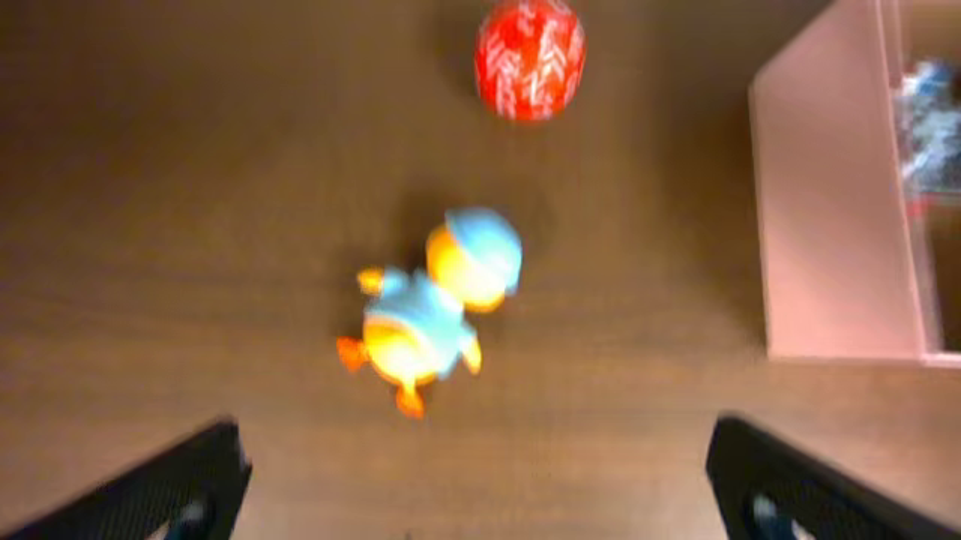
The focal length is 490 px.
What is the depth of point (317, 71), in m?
0.331
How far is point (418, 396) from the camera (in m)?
0.294
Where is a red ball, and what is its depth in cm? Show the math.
Location: (532, 51)
Edge pixels: (475, 60), (584, 60)
Span in pixels = 584 - 475 = 109 px
True span ≈ 6.5 cm
Distance = focal length · true span / span in pixels = 490 · 6.5 / 109 = 29.2 cm
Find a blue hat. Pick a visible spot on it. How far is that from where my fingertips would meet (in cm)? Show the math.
Where the fingertips would meet: at (477, 443), depth ≈ 9.5 cm
Blue hat: at (485, 234), depth ≈ 26.7 cm
Ahead = object depth - fingertip depth = 26.7 - 9.5 = 17.2 cm
Right of the fingertips ≈ 0.3 cm
Down from the fingertips ≈ -5.4 cm
Distance = √(ahead² + right² + down²) = √(17.2² + 0.3² + (-5.4)²) = 18.0 cm
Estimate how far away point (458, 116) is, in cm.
32.8
